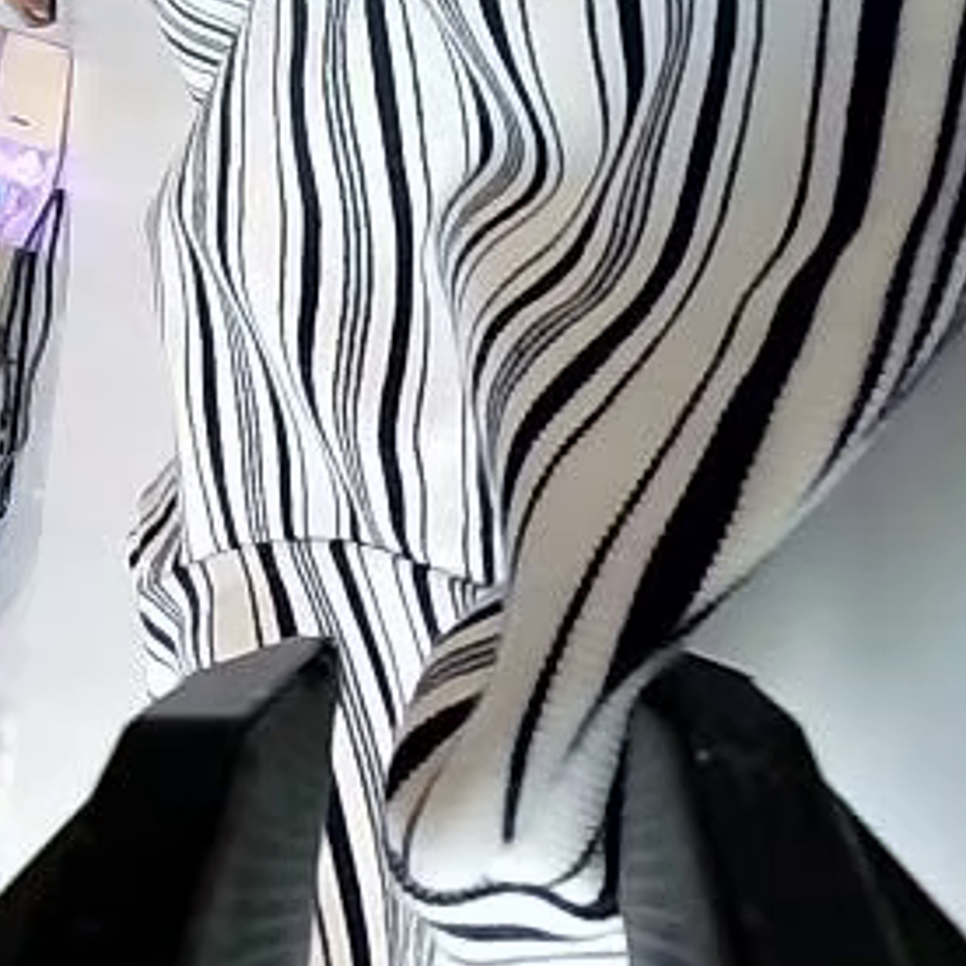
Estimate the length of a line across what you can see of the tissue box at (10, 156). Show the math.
Actual size ≈ 14.9 cm
Endpoints: (0, 243), (26, 38)
Size in the image = sqrt((26 - 0)^2 + (243 - 38)^2) = 207 px
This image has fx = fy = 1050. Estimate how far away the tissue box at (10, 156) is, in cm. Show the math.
Distance = focal length * actual size / size in the image = 1050 * 14.9 / 207 = 75.6 cm
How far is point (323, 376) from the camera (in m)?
0.201
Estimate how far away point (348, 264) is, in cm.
19.6
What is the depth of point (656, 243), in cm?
11.9
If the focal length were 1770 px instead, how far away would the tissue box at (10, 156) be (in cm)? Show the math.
Distance = focal length * actual size / size in the image = 1770 * 14.9 / 207 = 127.4 cm
